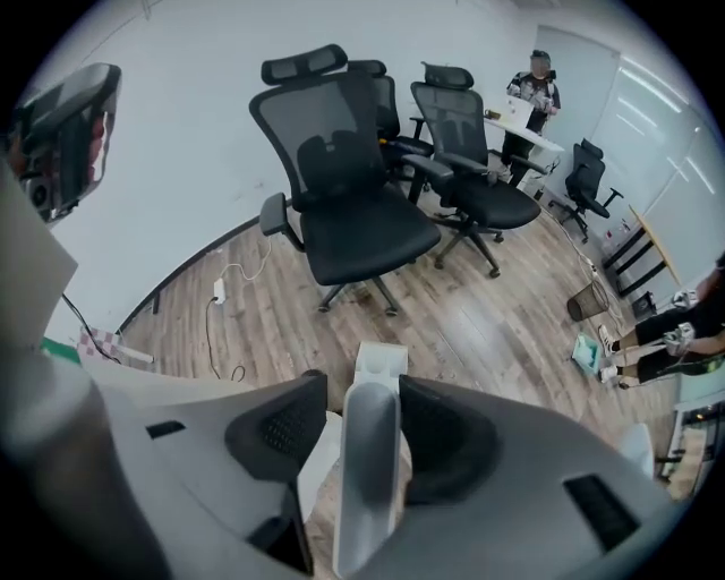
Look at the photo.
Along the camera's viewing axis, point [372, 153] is 63.1 centimeters out.
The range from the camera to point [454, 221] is 101.3 centimeters.
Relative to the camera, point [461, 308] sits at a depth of 89.0 centimeters.
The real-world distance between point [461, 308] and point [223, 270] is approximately 180.8 centimeters.
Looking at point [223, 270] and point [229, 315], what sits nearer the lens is point [229, 315].
